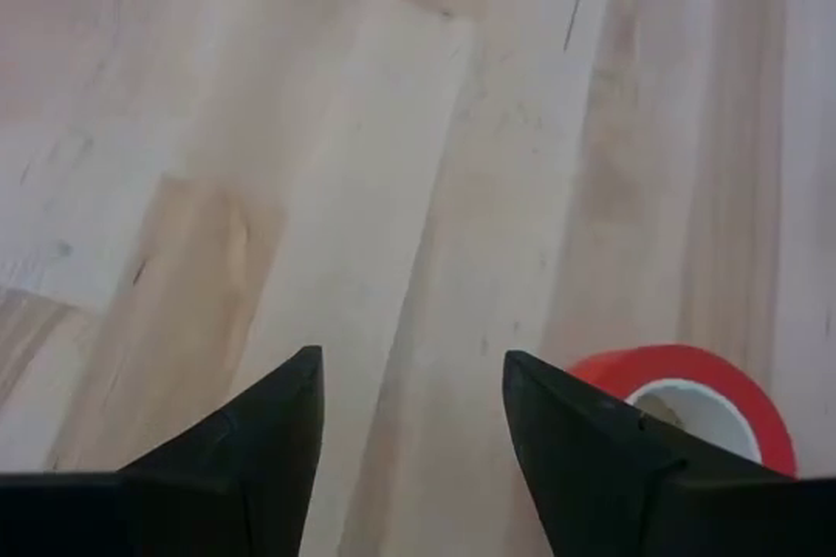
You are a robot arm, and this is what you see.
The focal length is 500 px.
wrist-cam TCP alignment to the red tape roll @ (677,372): 3.1 inches right, 0.7 inches down.
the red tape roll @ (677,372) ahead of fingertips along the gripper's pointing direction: 1.2 inches.
